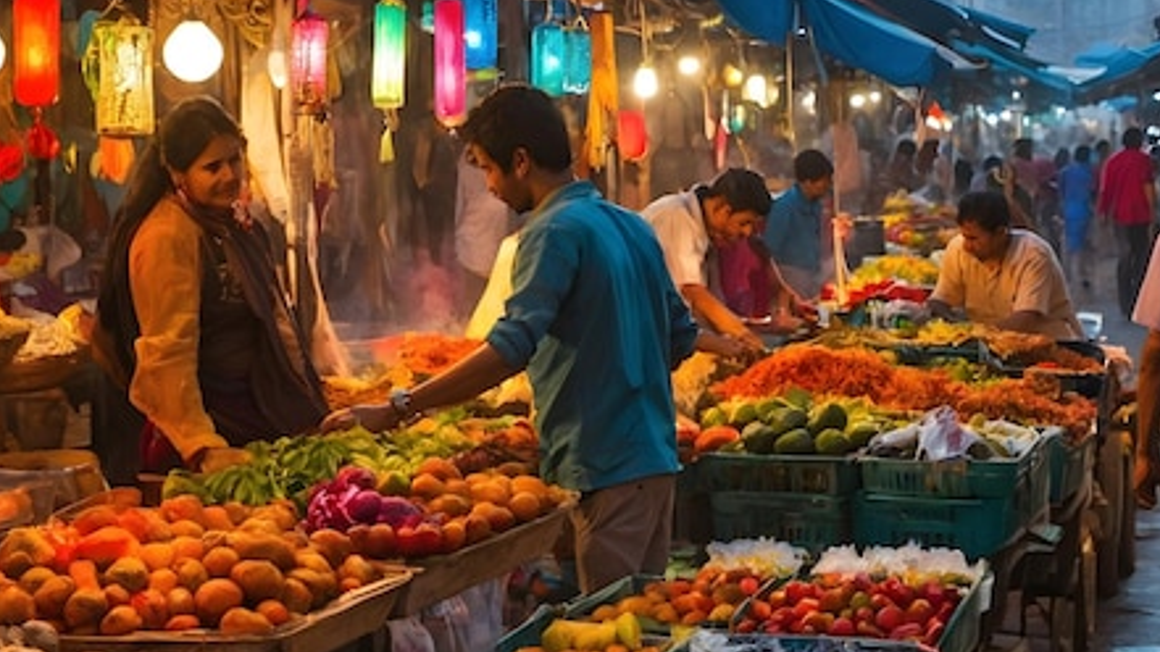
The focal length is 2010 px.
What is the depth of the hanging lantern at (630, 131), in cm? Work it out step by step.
Edges: (632, 107), (632, 162)
Physical size: about 35.2 cm
Size in the image = 162 - 107 = 55 px
Distance from the camera = focal length * physical size / size in the image = 2010 * 35.2 / 55 = 1286.4 cm
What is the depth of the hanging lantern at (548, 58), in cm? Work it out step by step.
Edges: (551, 21), (550, 95)
Physical size: about 40.2 cm
Size in the image = sqrt((551 - 550)^2 + (95 - 21)^2) = 74 px
Distance from the camera = focal length * physical size / size in the image = 2010 * 40.2 / 74 = 1091.9 cm
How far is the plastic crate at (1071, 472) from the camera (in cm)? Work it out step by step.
Edges: (1059, 433), (1058, 510)
Physical size: about 31.9 cm
Size in the image = sqrt((1059 - 1058)^2 + (510 - 433)^2) = 77 px
Distance from the camera = focal length * physical size / size in the image = 2010 * 31.9 / 77 = 832.7 cm
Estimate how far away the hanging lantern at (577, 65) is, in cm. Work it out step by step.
Edges: (578, 26), (576, 96)
Physical size: about 38.2 cm
Size in the image = sqrt((578 - 576)^2 + (96 - 26)^2) = 70 px
Distance from the camera = focal length * physical size / size in the image = 2010 * 38.2 / 70 = 1096.9 cm
